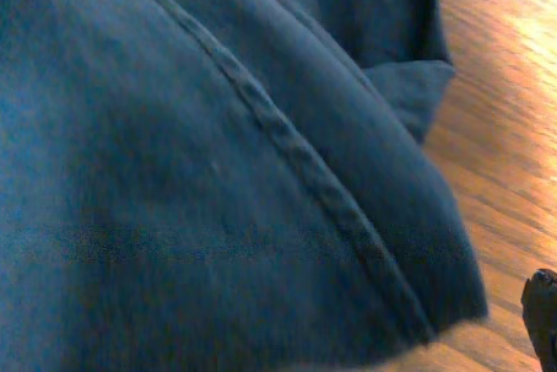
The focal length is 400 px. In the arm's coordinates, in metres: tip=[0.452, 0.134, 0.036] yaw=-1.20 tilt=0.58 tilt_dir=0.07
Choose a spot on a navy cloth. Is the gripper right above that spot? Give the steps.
Navy cloth: pixel (203, 219)
Spot straight below the gripper: (313, 265)
Gap right in the image ≈ -0.035 m
Gap up in the image ≈ 0.014 m
Image right, in the arm's axes = (cos(yaw), sin(yaw)) = (cos(-1.20), sin(-1.20)) = (0.362, -0.932)
Image up, in the arm's axes = (-sin(yaw), cos(yaw)) = (0.932, 0.362)
Move = gap right * image right + gap up * image up = -0.035 * (0.362, -0.932) + 0.014 * (0.932, 0.362) = (0.000, 0.038) m
Goal = tip + move = (0.452, 0.134) + (0.000, 0.038) = (0.452, 0.172) m
Distance to move = sqrt(0.000^2 + 0.038^2) = 0.038 m
Lined up (within 0.02 m)? 0.038 >= 0.02, so no
